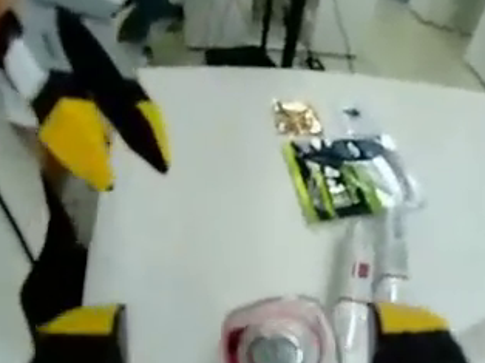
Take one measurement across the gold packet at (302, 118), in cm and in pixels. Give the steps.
Actual span ≈ 5.9 cm
Edges: (275, 118), (317, 118)
Span in the image = 317 - 275 = 42 px
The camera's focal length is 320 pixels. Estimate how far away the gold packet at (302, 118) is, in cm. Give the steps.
Distance = focal length * actual span / span in the image = 320 * 5.9 / 42 = 45.0 cm
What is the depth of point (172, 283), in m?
0.263
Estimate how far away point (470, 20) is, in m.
2.750
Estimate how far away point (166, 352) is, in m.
0.221
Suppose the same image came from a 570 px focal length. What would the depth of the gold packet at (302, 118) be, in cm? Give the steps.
Distance = focal length * actual span / span in the image = 570 * 5.9 / 42 = 80.1 cm
